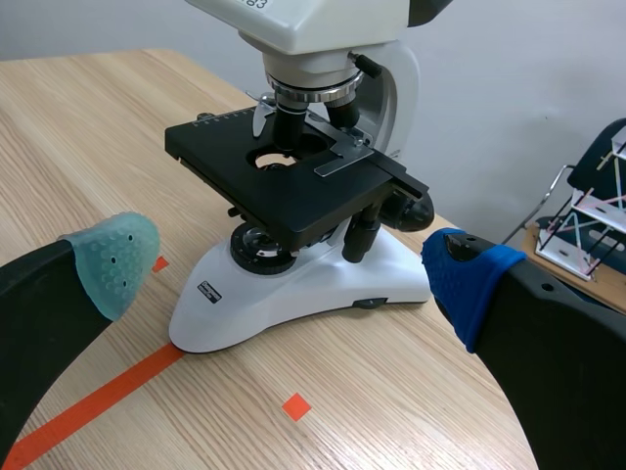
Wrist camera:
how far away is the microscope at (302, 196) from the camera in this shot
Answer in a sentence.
Along the camera's viewing axis, the microscope at (302, 196) is 0.257 meters out.

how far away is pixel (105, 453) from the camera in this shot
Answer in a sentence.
Along the camera's viewing axis, pixel (105, 453) is 0.281 meters out.

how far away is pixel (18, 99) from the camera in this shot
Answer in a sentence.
Along the camera's viewing axis, pixel (18, 99) is 0.592 meters out.

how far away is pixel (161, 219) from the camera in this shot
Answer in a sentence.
Along the camera's viewing axis, pixel (161, 219) is 0.472 meters out.

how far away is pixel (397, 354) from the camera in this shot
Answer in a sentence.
Along the camera's viewing axis, pixel (397, 354) is 0.407 meters out.

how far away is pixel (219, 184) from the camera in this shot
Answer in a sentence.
Along the camera's viewing axis, pixel (219, 184) is 0.256 meters out.

